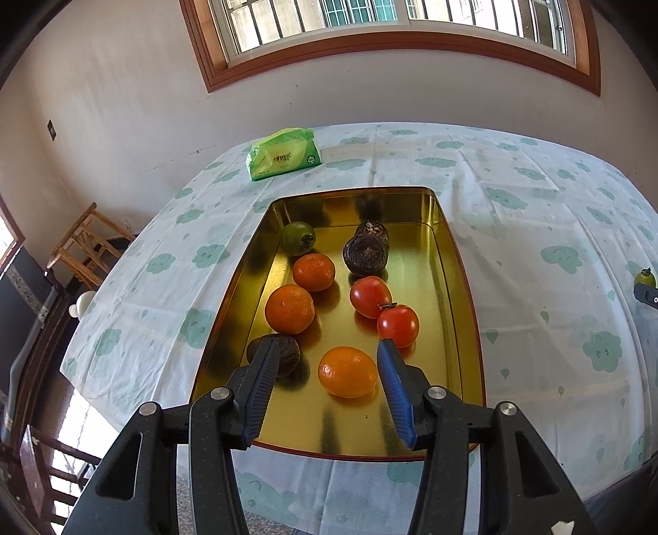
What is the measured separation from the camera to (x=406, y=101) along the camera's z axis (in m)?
0.650

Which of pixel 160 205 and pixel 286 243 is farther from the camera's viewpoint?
pixel 160 205

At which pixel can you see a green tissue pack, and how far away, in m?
(285, 153), 0.406 m

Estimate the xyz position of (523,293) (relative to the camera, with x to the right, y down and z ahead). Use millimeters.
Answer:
(183, 13, 185)

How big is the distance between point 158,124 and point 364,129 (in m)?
1.049

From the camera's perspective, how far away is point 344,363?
15.4 centimetres

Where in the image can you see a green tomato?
[298, 237]

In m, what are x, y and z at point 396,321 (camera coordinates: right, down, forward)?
(0.048, 0.029, 0.169)

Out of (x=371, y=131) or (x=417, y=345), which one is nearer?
(x=417, y=345)

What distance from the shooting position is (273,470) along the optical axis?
13.7cm

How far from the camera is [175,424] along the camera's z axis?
63 mm

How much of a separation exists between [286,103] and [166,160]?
747 millimetres

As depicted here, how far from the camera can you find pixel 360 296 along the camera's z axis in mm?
192

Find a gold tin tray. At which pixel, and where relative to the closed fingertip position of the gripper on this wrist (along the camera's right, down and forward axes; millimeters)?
[448, 255], offset (101, -55, 63)

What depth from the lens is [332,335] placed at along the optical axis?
204 millimetres

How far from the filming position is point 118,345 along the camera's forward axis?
0.237 m

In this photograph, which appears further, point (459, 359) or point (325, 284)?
point (325, 284)

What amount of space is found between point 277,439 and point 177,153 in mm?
1318

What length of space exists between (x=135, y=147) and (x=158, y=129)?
27.3 centimetres

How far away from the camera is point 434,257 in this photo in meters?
0.235
